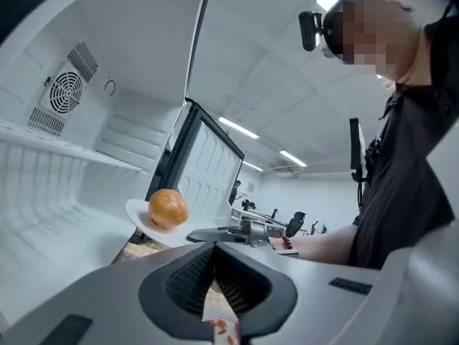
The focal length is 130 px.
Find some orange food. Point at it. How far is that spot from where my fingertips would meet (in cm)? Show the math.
Where the fingertips would meet: pixel (221, 236), depth: about 11.0 cm
Orange food: pixel (168, 203), depth: about 21.1 cm
Forward = object depth - fingertip depth = 21.1 - 11.0 = 10.1 cm
Right of the fingertips: about -8.4 cm
Down from the fingertips: about -0.8 cm
Total distance = sqrt(forward^2 + right^2 + down^2) = sqrt(10.1^2 + (-8.4)^2 + (-0.8)^2) = 13.2 cm
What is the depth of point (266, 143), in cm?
454.7
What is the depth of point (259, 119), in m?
3.686
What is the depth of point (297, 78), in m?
2.048
